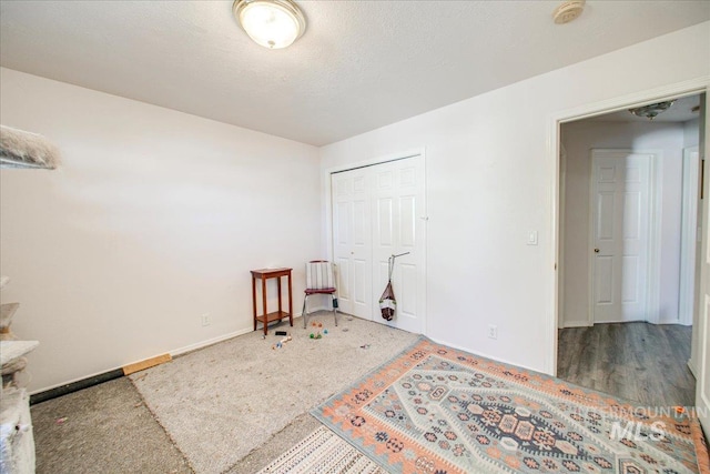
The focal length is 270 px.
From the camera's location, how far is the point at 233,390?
82.3 inches

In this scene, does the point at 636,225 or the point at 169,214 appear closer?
the point at 169,214

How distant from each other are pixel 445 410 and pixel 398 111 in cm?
264

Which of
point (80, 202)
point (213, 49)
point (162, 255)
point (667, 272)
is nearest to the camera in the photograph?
point (213, 49)

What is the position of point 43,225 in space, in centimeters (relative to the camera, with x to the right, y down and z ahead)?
(-239, -9, 208)

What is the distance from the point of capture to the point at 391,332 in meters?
3.12

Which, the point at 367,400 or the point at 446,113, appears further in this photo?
the point at 446,113

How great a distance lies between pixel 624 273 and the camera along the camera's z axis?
3369 mm

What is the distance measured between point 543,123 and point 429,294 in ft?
5.97

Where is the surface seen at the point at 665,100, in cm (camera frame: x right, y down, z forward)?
(201, -88, 175)

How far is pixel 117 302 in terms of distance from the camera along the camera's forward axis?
2.38 meters

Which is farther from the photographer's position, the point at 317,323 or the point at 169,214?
the point at 317,323

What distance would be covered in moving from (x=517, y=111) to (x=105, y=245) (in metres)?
3.68

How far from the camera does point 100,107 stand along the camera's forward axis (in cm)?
230

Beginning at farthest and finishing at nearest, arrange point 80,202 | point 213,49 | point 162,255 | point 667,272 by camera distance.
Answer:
point 667,272
point 162,255
point 80,202
point 213,49

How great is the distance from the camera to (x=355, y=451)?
1506 mm

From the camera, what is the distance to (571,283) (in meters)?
3.36

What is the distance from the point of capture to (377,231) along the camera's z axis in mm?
3395

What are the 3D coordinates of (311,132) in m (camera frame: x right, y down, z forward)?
(-0.55, -1.30, 3.38)

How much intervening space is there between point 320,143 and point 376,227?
59.0 inches

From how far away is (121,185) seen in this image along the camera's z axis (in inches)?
94.5

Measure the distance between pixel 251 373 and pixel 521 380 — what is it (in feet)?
7.21

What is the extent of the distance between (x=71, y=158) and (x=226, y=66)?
1.50 meters
